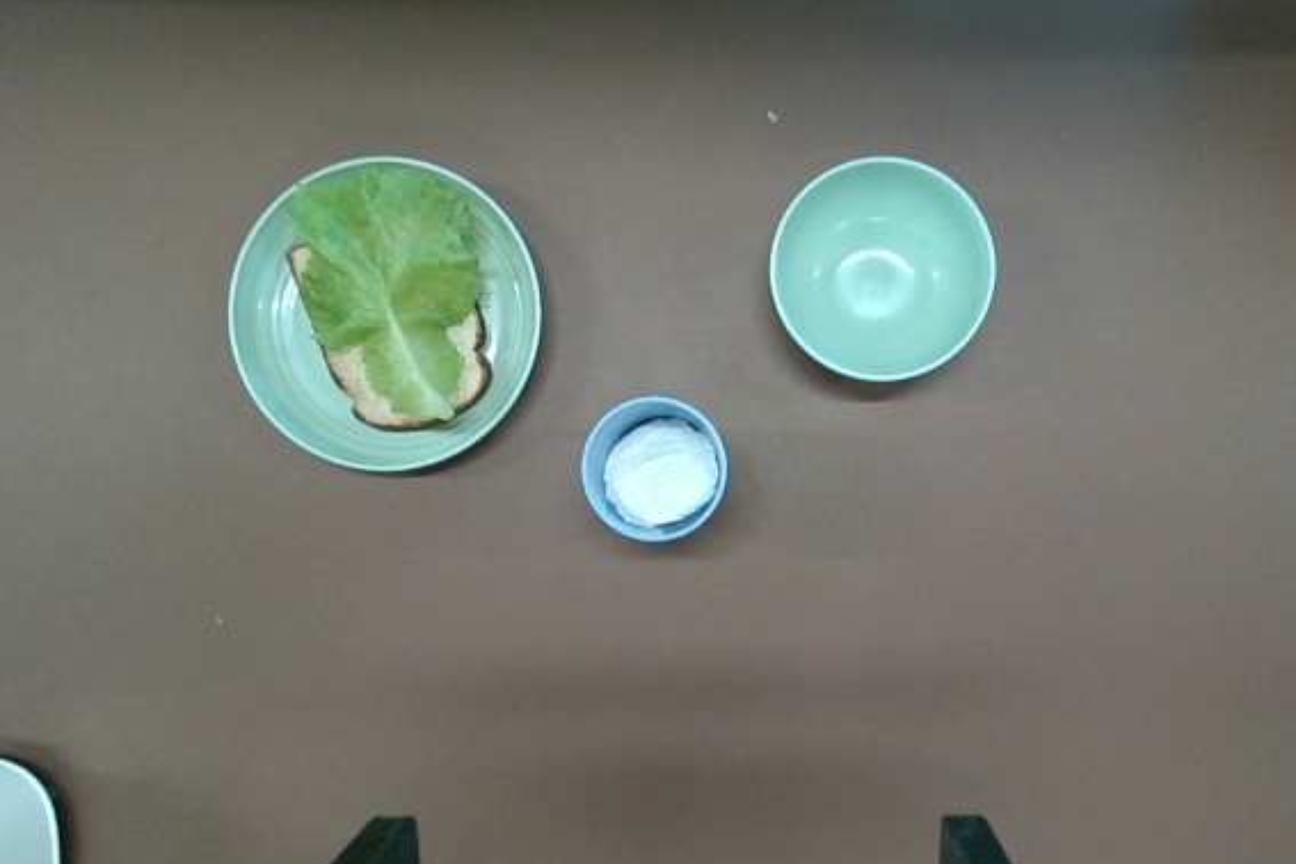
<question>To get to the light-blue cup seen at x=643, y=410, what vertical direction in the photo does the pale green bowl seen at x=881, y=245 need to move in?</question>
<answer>down</answer>
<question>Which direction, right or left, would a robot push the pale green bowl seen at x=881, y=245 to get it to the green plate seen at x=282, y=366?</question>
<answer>left</answer>
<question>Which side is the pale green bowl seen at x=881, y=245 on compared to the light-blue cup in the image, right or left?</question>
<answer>right</answer>
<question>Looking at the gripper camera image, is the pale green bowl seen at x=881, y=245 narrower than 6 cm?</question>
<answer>no</answer>
